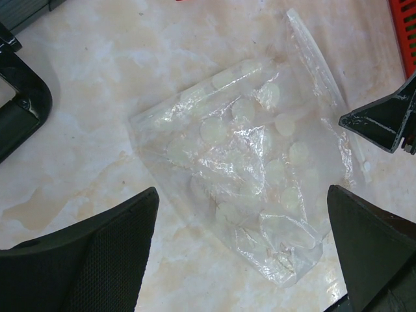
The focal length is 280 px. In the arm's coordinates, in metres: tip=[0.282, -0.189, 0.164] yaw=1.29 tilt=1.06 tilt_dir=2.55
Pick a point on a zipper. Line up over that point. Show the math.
Zipper: pixel (316, 55)
Where the gripper would land: (170, 190)
Offset right in the picture ≈ 0.194 m
Offset up in the picture ≈ 0.187 m
Picture right, in the arm's axes = (cos(yaw), sin(yaw)) = (cos(1.29), sin(1.29)) = (0.277, 0.961)
Picture up, in the arm's axes = (-sin(yaw), cos(yaw)) = (-0.961, 0.277)
Move = offset right × picture right + offset up × picture up = 0.194 × (0.277, 0.961) + 0.187 × (-0.961, 0.277) = (-0.126, 0.238) m
Target = tip + move = (0.282, -0.189) + (-0.126, 0.238) = (0.156, 0.049) m
Distance to move = √((-0.126)² + 0.238²) = 0.269 m
Lined up already (within 0.02 m)? 0.269 ≥ 0.02, so no
